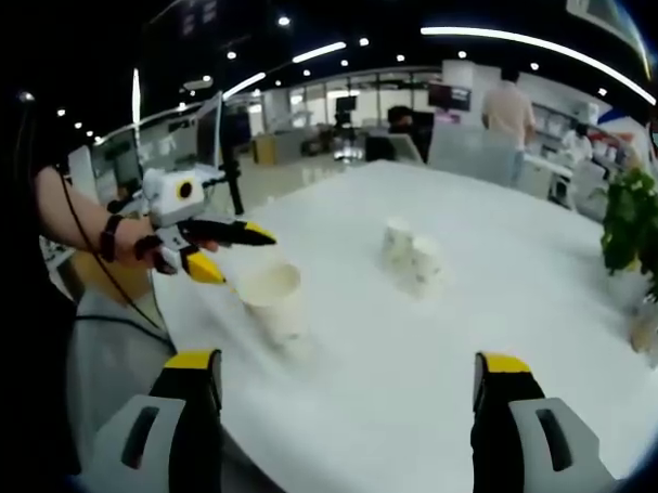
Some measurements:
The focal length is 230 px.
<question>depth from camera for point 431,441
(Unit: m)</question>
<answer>0.15</answer>
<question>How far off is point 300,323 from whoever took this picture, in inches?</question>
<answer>10</answer>
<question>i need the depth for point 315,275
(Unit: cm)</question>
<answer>41</answer>
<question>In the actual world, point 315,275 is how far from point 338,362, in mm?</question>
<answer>180</answer>
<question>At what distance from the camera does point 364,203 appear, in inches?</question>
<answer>27</answer>
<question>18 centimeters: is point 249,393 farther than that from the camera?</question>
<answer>yes</answer>
